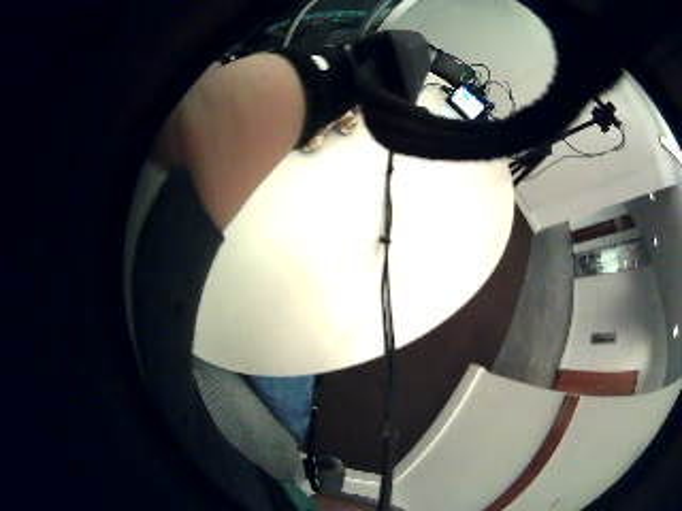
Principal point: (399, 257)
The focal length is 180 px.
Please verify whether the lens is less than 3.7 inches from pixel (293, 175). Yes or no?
No
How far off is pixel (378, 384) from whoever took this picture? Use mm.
Around 926 millimeters
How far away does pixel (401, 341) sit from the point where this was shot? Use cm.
Around 20.6 centimeters
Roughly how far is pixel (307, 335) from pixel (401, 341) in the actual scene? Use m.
Around 0.114 meters
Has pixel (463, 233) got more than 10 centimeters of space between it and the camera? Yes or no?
Yes
